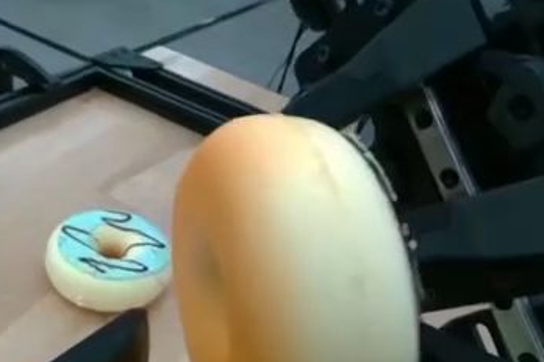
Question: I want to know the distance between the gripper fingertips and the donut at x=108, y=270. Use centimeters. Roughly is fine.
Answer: 21

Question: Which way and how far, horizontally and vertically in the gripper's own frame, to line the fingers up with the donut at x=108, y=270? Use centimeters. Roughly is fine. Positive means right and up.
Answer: [-7, -7]

